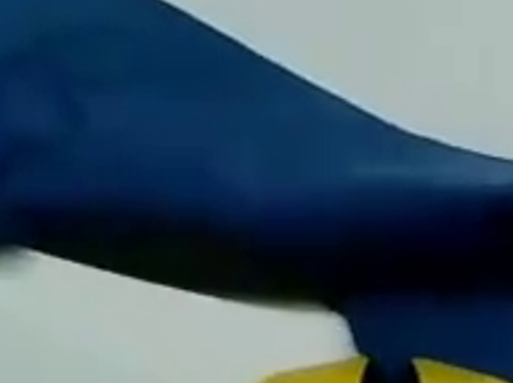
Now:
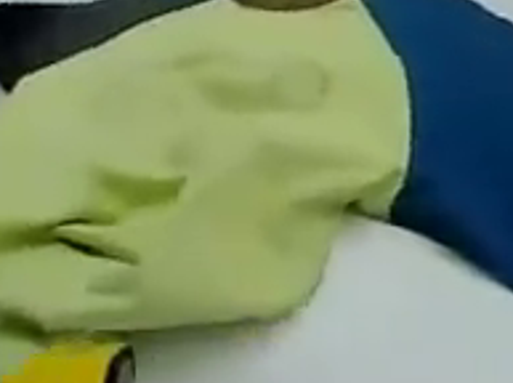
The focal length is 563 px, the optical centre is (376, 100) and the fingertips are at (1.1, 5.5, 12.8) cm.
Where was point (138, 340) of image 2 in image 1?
out of view
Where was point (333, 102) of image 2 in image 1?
out of view
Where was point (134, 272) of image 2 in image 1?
out of view
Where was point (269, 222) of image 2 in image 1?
out of view
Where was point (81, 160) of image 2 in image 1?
out of view
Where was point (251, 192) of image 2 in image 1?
out of view
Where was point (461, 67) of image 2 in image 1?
[25, 32]
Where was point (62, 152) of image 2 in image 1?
out of view
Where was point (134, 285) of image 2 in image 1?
out of view
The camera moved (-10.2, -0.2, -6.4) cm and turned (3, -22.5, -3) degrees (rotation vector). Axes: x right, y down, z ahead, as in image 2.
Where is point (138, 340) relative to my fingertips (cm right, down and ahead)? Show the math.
Same point in image 1: out of view, so can't triangulate
Estimated depth ≈ 20.1 cm
Right of the camera ≈ -9.8 cm
Down from the camera ≈ 9.8 cm
From the fingertips = (right, down, depth) - fingertips = (-9.8, 9.8, 20.1) - (1.1, 5.5, 12.8) = (-10.9, 4.3, 7.3) cm
Between the fingers? no
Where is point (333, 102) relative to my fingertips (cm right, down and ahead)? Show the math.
Same point in image 1: out of view, so can't triangulate
Estimated depth ≈ 28.1 cm
Right of the camera = (x - centre x) · depth / focal length = (333 - 376) · 28.1 / 563 = -2.1 cm
Down from the camera = (y - centre y) · depth / focal length = (102 - 100) · 28.1 / 563 = 0.1 cm
From the fingertips = (right, down, depth) - fingertips = (-2.1, 0.1, 28.1) - (1.1, 5.5, 12.8) = (-3.2, -5.4, 15.3) cm
Between the fingers? no
